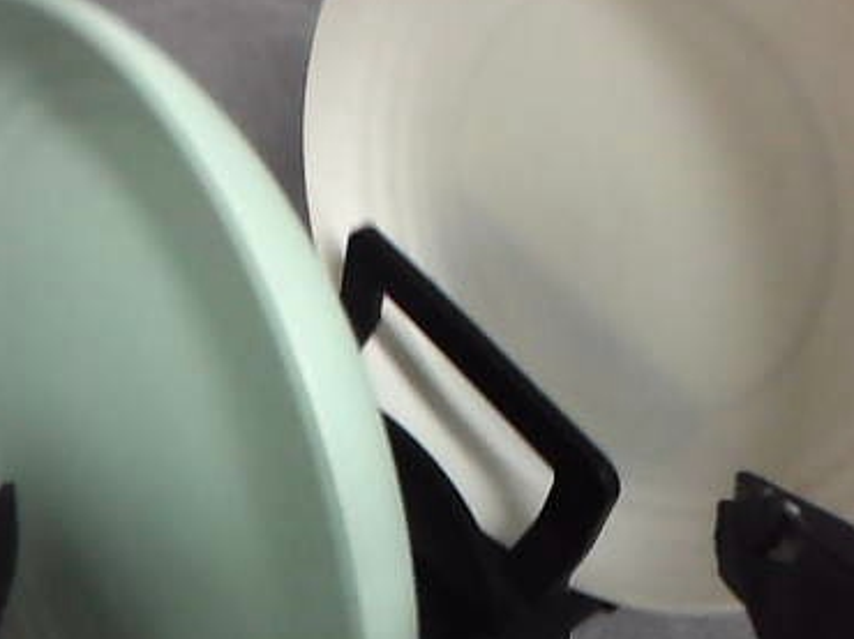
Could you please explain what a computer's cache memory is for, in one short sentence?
It keeps frequently used data close to the processor so it can be reached quickly.
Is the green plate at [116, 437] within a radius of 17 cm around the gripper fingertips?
yes
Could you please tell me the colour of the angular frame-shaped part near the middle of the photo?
Black
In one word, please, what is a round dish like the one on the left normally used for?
Eating
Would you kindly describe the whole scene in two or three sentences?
A pale green round dish fills the left side of the photo, and a larger cream-coloured round dish lies on the right over a grey surface. Black gripper parts, including an angular open frame, reach in from the lower part of the view. The picture is slightly blurry, and a soft shadow falls across the cream dish.
